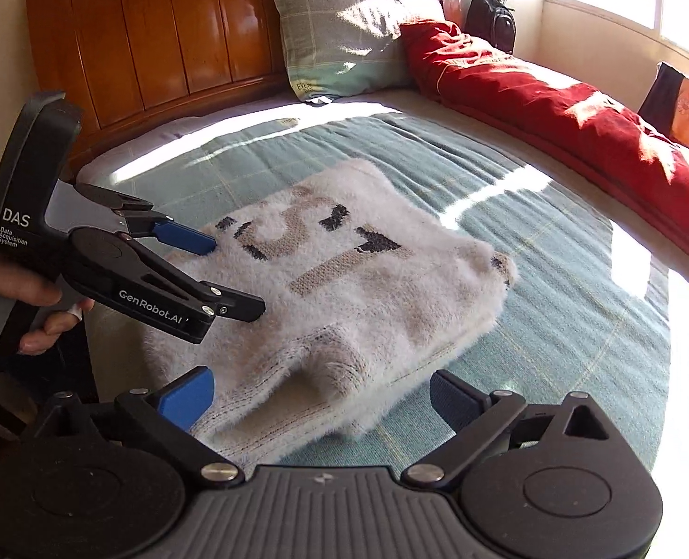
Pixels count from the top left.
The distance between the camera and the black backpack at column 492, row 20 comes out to 118.8 centimeters.
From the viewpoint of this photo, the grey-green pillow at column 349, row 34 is 78.3 centimeters away.
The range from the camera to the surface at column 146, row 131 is 73.8 centimeters.
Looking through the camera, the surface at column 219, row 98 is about 81.5 centimeters away.
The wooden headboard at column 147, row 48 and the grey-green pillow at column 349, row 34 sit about 52.8 centimeters from each other.
